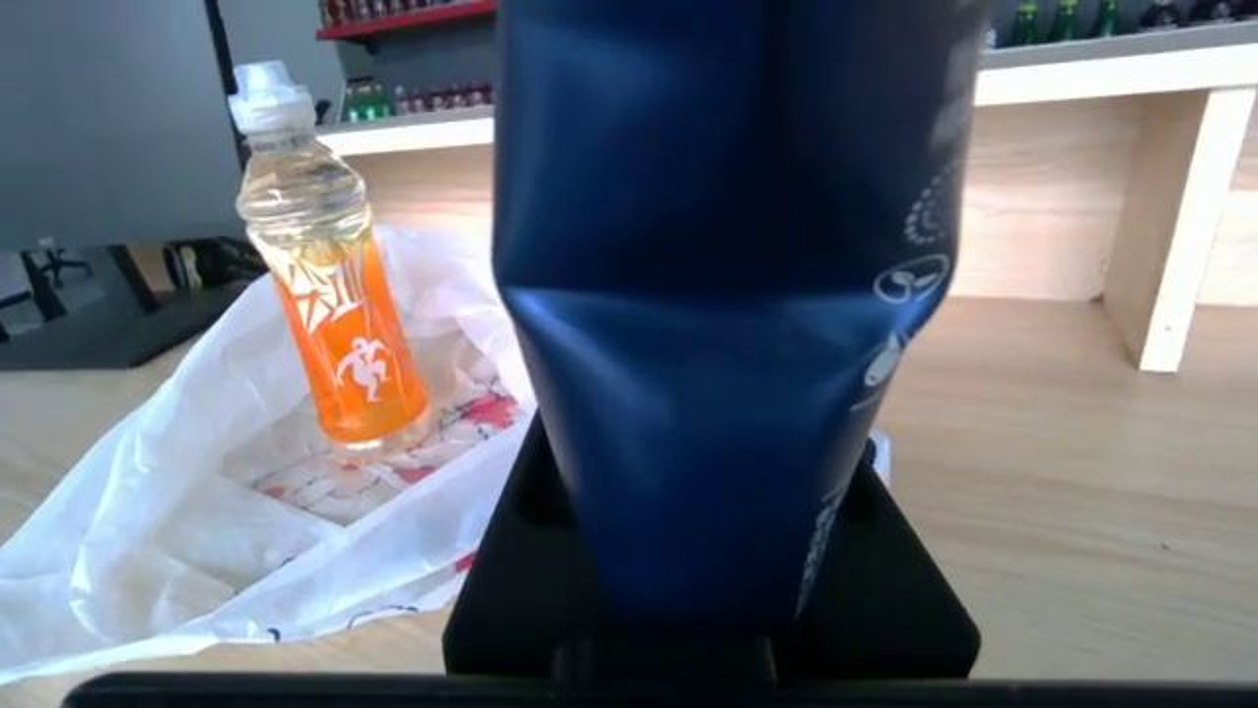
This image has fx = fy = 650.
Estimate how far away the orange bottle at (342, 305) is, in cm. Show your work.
True size ≈ 23.3 cm
Edges: (249, 64), (399, 449)
Apparent size = √((399 - 249)² + (449 - 64)²) = 413 px
Distance from the camera = focal length · true size / apparent size = 650 · 23.3 / 413 = 36.7 cm
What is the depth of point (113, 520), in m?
0.324
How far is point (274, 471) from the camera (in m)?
0.415
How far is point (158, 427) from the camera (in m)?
0.366
